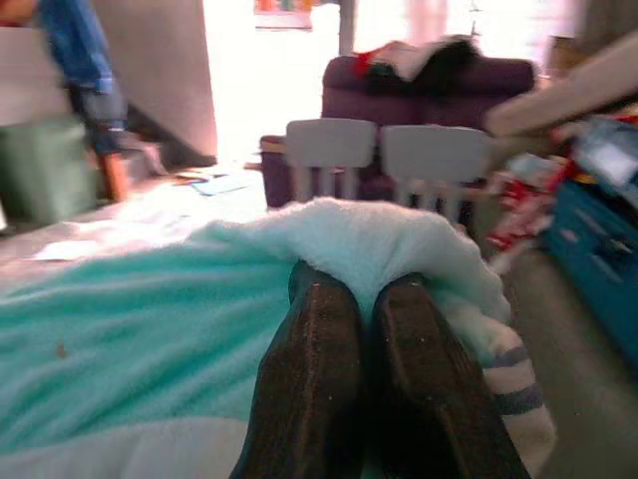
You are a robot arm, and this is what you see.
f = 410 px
Which is closer to where the photo was taken from, the surface at (x=275, y=255) or the surface at (x=355, y=239)?
Answer:
surface at (x=355, y=239)
Distance between the surface at (x=355, y=239) and the surface at (x=271, y=357) please
[millimetres] Just the number.
Answer:
31
If I drew a straight line from the surface at (x=572, y=282) to the surface at (x=373, y=320), how long would it be? [millimetres] Just the number.
Answer:
985
Distance from the surface at (x=549, y=436) to the surface at (x=563, y=229)? [millimetres] Just the number.
Answer:
995
Report the depth value at the surface at (x=271, y=357). [millimetres] Just the number.
Answer:
63
How far is the surface at (x=563, y=229) from where the picture was taken? [millimetres] Just the number.
Answer:
935
Camera-to-surface at (x=373, y=320) range? [millimetres] Just the number.
Answer:
74
